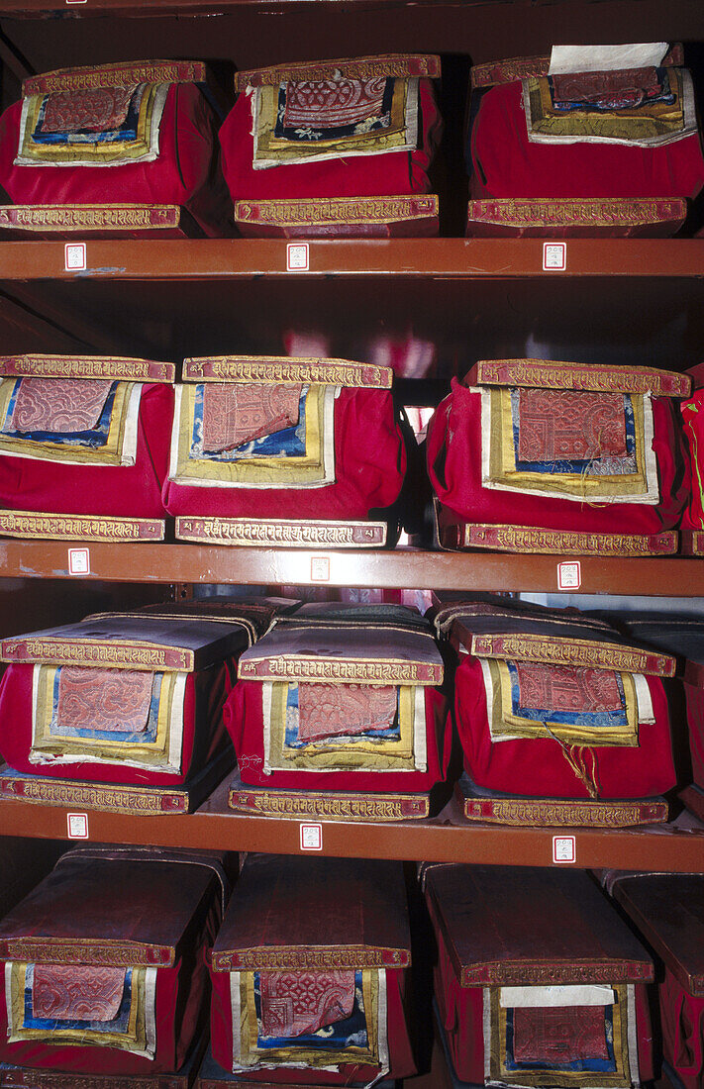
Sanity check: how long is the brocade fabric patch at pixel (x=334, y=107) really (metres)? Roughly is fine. 0.11 m
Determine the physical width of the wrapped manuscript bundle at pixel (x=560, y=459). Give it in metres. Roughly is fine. 0.25 m
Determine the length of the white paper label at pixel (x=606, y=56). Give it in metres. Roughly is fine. 0.11 m
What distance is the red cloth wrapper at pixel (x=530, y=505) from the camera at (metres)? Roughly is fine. 0.67 m
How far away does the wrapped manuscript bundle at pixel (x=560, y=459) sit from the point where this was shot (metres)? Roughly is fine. 0.66 m
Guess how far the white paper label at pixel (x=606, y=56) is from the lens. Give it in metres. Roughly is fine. 0.65 m
